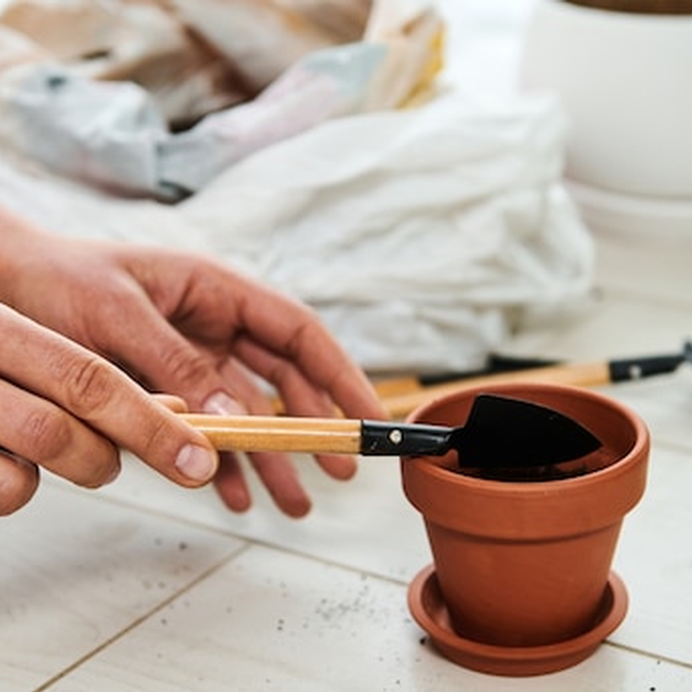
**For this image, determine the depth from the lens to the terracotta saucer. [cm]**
83.5

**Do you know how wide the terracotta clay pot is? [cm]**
8.9

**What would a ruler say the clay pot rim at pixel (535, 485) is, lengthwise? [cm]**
8.6

